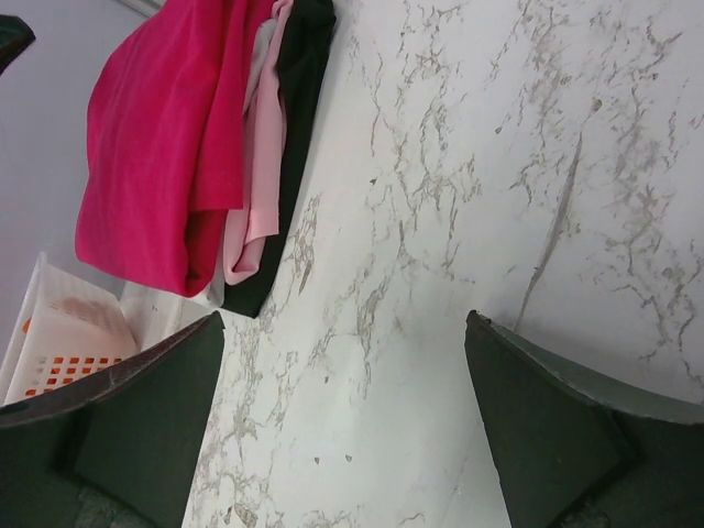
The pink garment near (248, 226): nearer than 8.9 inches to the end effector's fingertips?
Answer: Yes.
